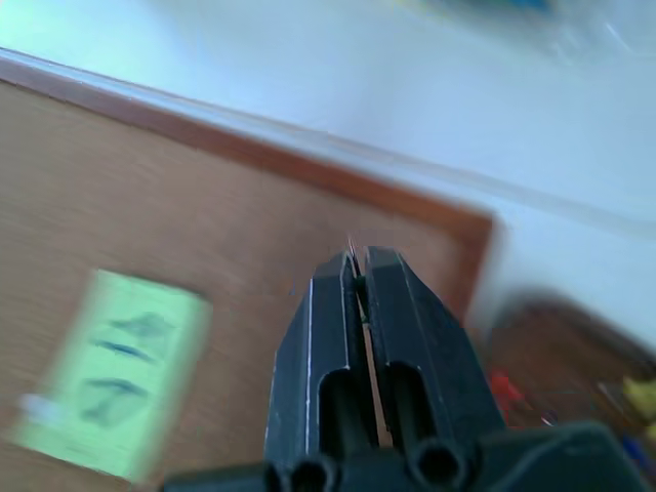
- Taking 0.1 meters as the threshold, is point <34, 237> beyond it from the camera?
= yes
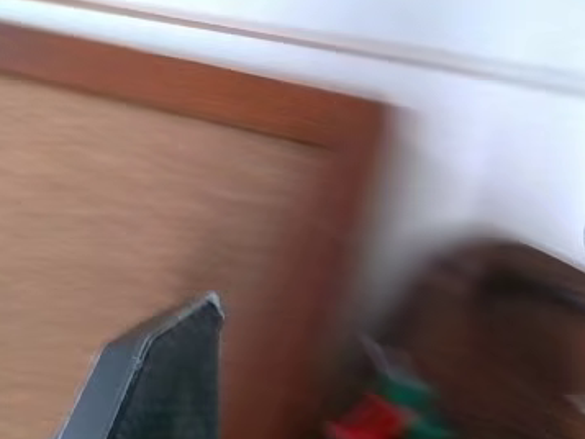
- Taking 0.17 meters as the threshold, is point <205, 416> beyond it from the camera?
= no
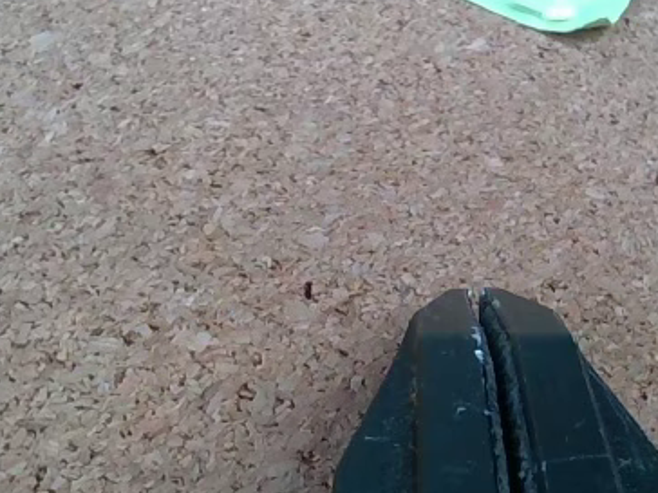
- Taking 0.093 meters as the threshold, is point <644, 190> beyond it from the camera?
= yes
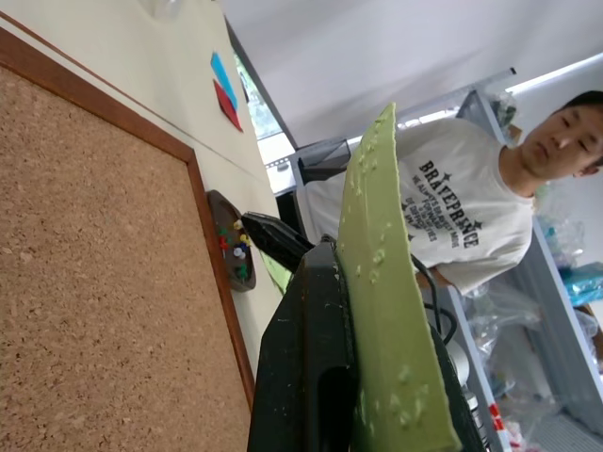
- Taking 0.3 meters as the threshold, is point <8, 31> beyond it from the camera?
= no
